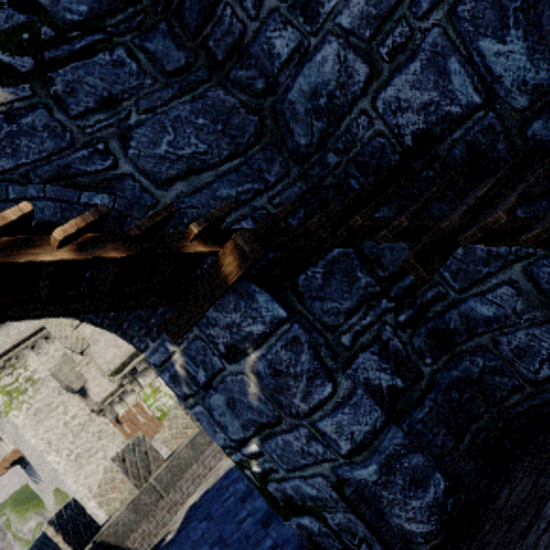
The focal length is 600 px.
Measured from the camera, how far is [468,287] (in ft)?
16.3

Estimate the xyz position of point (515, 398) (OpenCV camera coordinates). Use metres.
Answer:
(2.18, 1.13, 5.24)

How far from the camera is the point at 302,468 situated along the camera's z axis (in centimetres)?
529

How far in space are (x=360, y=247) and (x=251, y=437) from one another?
208 centimetres

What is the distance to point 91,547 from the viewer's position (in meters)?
12.1

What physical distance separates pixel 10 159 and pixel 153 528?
11.6m

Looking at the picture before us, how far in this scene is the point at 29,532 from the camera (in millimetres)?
52559

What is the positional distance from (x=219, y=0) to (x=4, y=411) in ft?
119

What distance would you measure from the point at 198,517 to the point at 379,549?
8.43 metres

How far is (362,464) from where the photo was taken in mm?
4559

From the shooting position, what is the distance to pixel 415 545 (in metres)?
4.63

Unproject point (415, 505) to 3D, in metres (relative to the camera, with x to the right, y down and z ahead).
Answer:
(1.10, 1.81, 4.53)

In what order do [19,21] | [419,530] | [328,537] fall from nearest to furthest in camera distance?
[419,530] → [19,21] → [328,537]

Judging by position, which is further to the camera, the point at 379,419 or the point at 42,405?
the point at 42,405

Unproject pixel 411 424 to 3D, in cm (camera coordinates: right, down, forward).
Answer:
(116, 127, 493)

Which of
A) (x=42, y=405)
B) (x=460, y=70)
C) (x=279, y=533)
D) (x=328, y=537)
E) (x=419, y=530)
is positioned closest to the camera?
(x=460, y=70)

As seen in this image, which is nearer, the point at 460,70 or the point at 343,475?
the point at 460,70

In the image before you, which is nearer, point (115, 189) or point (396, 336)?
point (115, 189)

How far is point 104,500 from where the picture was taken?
1519cm

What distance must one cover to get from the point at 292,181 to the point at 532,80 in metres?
2.27

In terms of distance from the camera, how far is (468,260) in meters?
4.83

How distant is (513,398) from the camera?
5250 mm

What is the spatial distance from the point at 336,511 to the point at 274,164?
10.4 ft
